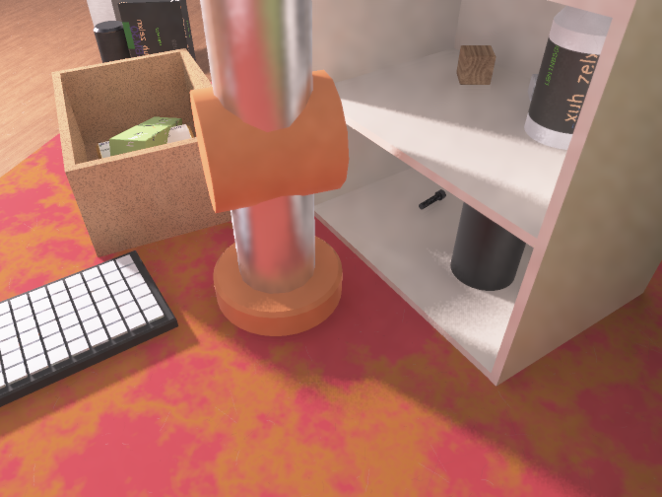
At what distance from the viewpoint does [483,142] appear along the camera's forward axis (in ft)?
1.57

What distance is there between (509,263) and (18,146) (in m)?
2.15

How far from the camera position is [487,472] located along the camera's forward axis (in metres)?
0.42

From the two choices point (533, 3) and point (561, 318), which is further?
point (533, 3)

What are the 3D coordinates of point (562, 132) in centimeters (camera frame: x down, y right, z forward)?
(-9.9, 19.7, 45.9)

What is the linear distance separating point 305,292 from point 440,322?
13.6 centimetres

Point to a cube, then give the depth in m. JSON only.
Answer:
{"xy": [476, 64], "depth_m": 0.557}

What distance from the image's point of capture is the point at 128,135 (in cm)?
64.1

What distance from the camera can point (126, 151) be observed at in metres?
0.62

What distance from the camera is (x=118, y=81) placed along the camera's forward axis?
0.77 meters

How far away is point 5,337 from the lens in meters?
0.49

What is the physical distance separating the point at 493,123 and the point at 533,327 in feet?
0.64

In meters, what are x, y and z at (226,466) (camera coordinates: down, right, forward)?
(0.176, -0.085, 0.413)

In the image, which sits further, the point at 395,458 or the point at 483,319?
the point at 483,319

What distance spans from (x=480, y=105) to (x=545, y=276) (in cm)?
21.5

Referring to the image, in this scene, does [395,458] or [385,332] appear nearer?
[395,458]

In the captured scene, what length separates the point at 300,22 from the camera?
0.36 meters

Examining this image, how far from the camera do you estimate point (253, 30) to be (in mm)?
344
